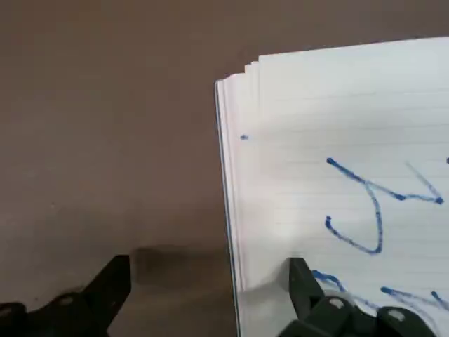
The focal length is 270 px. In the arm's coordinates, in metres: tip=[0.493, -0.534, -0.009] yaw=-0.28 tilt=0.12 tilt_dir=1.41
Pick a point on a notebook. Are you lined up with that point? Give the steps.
Notebook: pixel (334, 133)
Where the gripper would land: (211, 260)
Error right in the image ≈ 0.063 m
Error up in the image ≈ 0.069 m
Image right, in the arm's axes = (cos(yaw), sin(yaw)) = (cos(-0.28), sin(-0.28)) = (0.961, -0.276)
Image up, in the arm's axes = (-sin(yaw), cos(yaw)) = (0.276, 0.961)
Move = error right · image right + error up · image up = 0.063 · (0.961, -0.276) + 0.069 · (0.276, 0.961) = (0.080, 0.049) m
Target = tip + move = (0.493, -0.534) + (0.080, 0.049) = (0.573, -0.485) m
Distance to move = √(0.080² + 0.049²) = 0.094 m
Lined up (within 0.02 m)? 0.094 ≥ 0.02, so no
